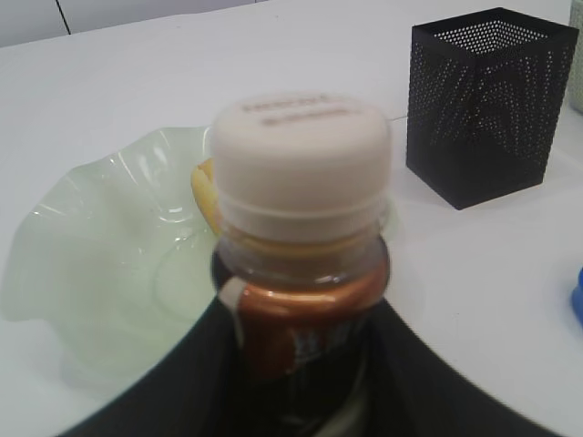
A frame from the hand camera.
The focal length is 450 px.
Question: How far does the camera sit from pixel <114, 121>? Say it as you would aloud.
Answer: fifty-one centimetres

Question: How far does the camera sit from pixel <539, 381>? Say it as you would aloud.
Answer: twenty-one centimetres

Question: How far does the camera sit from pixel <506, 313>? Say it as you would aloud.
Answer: twenty-four centimetres

